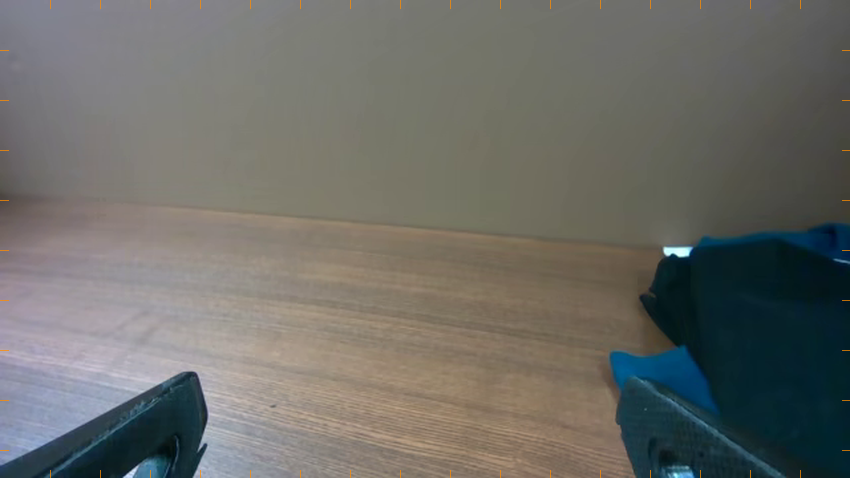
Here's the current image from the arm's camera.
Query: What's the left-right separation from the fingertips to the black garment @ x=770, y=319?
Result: 0.297m right
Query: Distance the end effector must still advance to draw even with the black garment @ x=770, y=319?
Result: 0.233m
